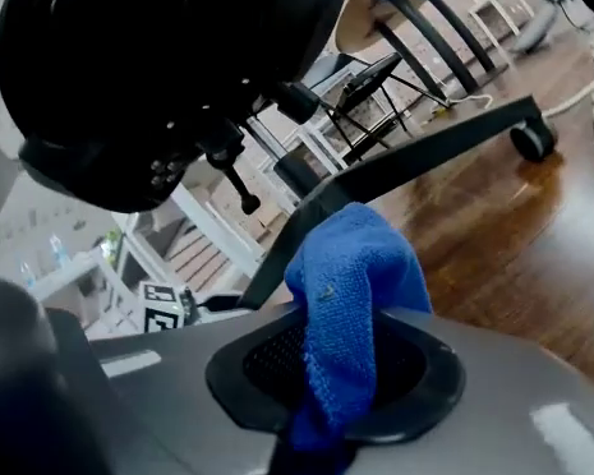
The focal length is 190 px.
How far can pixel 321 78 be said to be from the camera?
94.7 centimetres

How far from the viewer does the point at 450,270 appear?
182mm

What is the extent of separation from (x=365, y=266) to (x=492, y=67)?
1.539 metres

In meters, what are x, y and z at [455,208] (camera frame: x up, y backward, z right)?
(0.038, -0.235, 0.245)

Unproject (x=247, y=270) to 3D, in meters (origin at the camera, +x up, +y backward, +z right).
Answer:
(-0.143, -0.857, -0.218)

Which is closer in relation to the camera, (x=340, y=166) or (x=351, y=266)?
(x=351, y=266)

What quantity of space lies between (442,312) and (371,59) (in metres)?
2.994

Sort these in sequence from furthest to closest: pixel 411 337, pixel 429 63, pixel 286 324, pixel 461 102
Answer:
1. pixel 429 63
2. pixel 461 102
3. pixel 286 324
4. pixel 411 337

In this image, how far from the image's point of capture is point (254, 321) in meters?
0.084

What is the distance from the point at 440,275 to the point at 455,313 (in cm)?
5.8

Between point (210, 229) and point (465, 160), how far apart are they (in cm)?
89.5

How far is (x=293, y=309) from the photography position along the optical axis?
9.3 cm

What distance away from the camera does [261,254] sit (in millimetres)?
1742

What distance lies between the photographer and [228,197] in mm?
3350

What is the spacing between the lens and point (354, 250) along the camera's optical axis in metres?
0.095

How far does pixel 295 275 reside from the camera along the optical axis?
104mm

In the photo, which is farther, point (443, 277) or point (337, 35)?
point (337, 35)

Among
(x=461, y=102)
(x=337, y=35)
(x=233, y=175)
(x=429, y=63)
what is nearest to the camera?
(x=233, y=175)

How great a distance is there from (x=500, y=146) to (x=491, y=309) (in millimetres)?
327

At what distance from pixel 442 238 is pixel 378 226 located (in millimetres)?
197

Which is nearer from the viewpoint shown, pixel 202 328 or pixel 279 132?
pixel 202 328

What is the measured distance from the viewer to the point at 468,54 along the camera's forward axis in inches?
51.25

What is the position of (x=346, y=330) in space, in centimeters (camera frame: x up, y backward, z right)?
(-3.9, -7.6, 1.9)
